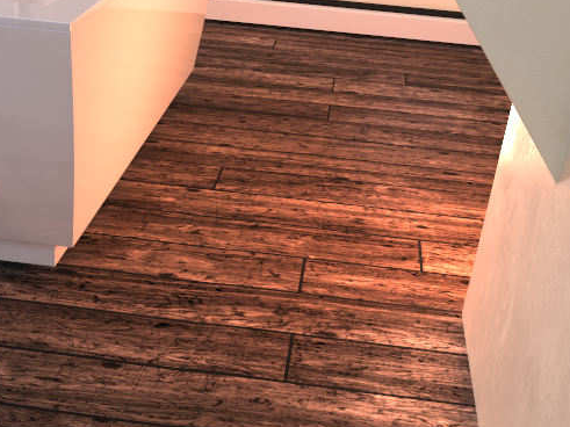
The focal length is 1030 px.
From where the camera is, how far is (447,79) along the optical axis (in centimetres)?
458

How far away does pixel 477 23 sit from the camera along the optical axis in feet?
5.19

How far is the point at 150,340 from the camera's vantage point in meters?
2.20

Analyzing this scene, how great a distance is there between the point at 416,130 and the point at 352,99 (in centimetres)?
41

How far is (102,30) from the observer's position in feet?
7.41

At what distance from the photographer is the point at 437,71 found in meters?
4.70

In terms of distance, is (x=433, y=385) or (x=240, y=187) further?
(x=240, y=187)

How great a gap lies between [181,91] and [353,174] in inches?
40.1

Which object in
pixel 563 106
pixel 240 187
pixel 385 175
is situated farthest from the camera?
pixel 385 175

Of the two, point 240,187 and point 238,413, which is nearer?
point 238,413

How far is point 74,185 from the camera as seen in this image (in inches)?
88.1

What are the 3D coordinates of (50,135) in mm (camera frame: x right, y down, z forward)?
(-491, -164, 2143)

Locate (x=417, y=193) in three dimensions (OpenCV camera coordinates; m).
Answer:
(0.41, -0.06, 3.21)

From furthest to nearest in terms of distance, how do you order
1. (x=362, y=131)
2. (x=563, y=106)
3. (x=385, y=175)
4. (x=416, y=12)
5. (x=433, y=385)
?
(x=416, y=12)
(x=362, y=131)
(x=385, y=175)
(x=433, y=385)
(x=563, y=106)

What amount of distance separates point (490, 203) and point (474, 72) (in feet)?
8.36

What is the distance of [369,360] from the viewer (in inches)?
87.3

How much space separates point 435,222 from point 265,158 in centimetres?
66

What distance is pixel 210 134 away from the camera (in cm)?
357

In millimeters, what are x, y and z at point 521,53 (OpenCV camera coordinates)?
(356, -239, 1593)

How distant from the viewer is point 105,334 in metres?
2.20

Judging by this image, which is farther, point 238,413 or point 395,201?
point 395,201

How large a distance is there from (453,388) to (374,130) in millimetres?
1761

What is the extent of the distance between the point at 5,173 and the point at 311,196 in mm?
1109
